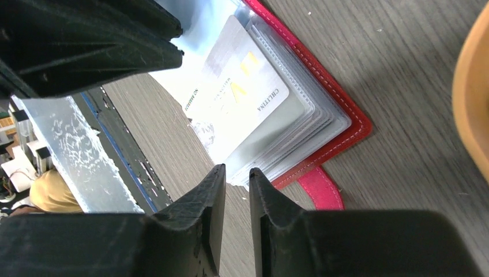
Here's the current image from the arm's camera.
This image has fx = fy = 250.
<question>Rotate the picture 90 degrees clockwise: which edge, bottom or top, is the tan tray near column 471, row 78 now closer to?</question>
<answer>bottom</answer>
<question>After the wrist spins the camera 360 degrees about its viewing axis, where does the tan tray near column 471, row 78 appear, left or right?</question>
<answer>right</answer>
